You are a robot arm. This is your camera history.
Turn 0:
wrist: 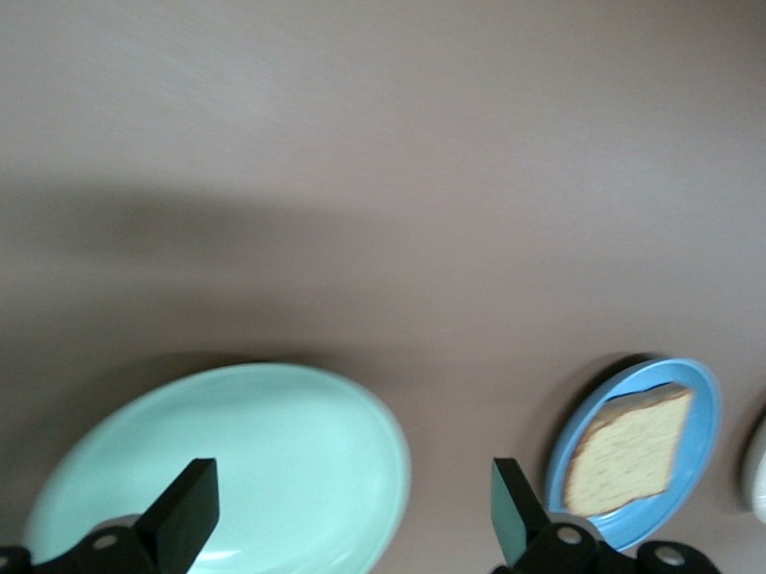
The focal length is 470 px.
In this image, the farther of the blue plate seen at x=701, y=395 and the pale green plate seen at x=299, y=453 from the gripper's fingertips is the blue plate.
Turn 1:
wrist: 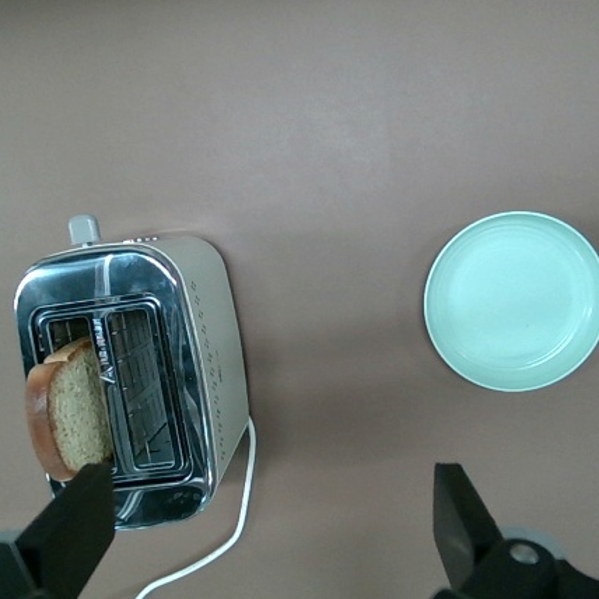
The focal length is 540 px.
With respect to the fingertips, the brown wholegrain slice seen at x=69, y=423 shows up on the left side of the frame.
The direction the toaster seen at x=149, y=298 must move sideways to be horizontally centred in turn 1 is right.
